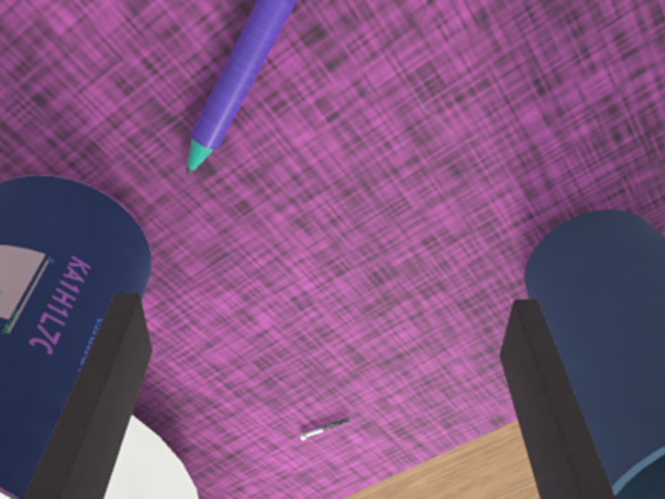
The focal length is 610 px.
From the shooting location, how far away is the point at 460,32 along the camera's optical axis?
0.196 m

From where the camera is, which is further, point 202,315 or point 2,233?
point 202,315

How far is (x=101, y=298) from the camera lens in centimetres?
19.0

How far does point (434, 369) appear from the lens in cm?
28.8

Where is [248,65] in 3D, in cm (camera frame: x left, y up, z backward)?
(2.6, 5.7, -19.0)

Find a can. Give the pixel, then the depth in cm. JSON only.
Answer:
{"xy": [10, 330], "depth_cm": 15.9}

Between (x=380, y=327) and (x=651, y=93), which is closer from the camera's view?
(x=651, y=93)

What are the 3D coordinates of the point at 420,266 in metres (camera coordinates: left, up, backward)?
(-0.036, -0.007, -0.251)

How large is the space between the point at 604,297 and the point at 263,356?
5.82 inches

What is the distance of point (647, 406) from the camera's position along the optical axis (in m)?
0.162

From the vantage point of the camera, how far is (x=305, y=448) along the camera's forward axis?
319 mm

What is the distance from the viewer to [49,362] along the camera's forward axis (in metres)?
0.161

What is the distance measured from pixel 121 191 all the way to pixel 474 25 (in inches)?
5.34

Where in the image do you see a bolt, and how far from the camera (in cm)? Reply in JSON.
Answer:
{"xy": [322, 429], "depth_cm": 30.5}

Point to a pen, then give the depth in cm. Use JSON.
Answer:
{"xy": [237, 76], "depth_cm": 19.2}

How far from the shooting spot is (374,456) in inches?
12.82

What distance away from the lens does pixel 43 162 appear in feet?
0.713

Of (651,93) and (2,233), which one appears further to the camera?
(651,93)

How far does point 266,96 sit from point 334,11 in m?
0.035

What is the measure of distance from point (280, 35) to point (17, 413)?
0.130 metres
